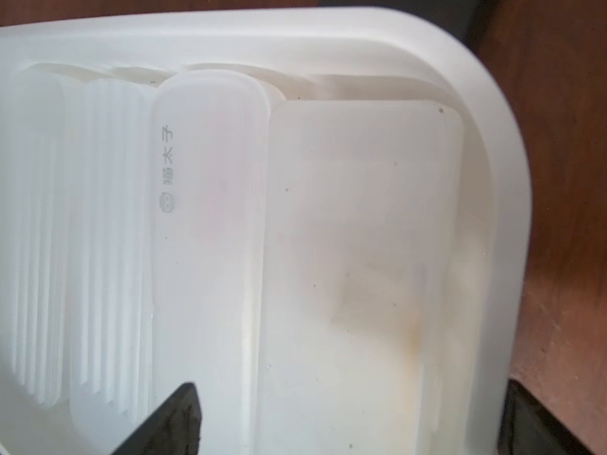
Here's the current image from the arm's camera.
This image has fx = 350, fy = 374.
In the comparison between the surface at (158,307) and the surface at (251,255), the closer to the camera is the surface at (251,255).
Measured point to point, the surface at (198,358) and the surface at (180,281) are 3.7 centimeters apart.
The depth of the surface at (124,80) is 21.0 centimeters.
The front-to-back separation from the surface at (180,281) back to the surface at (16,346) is 9.5 centimeters.
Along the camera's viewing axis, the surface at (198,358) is 18.8 centimeters out.
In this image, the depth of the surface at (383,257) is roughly 13.3 centimeters.
